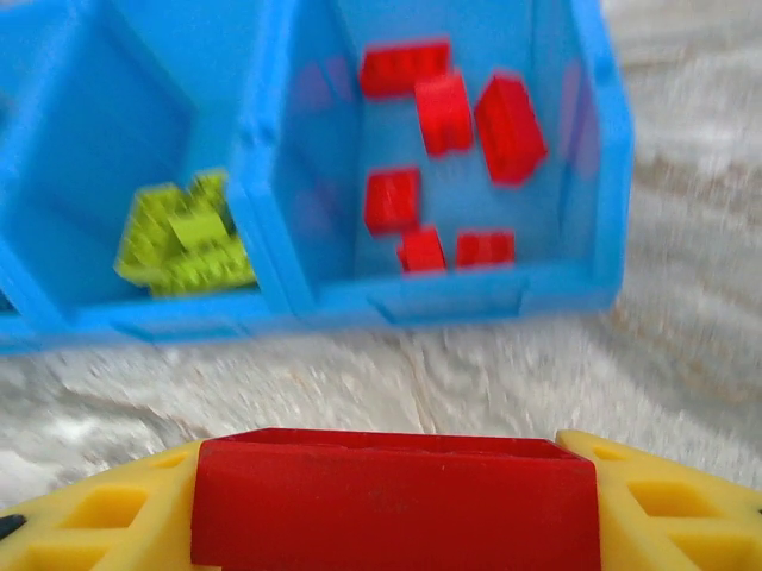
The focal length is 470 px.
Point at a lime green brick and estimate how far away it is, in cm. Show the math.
Location: (149, 240)
Edge pixels: (141, 283), (167, 184)
Apparent size = sqrt((167 - 141)^2 + (283 - 184)^2) = 102 px
True size ≈ 7.1 cm
Distance from the camera = focal length * true size / apparent size = 470 * 7.1 / 102 = 32.7 cm
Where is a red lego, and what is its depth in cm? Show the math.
Location: (506, 121)
Edge pixels: (491, 80), (525, 181)
Apparent size = sqrt((525 - 491)^2 + (181 - 80)^2) = 107 px
True size ≈ 6.8 cm
Distance from the camera = focal length * true size / apparent size = 470 * 6.8 / 107 = 29.9 cm
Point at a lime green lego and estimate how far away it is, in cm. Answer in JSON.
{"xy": [218, 268], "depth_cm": 29.1}
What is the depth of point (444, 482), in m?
0.067
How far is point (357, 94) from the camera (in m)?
0.335
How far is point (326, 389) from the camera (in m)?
0.271
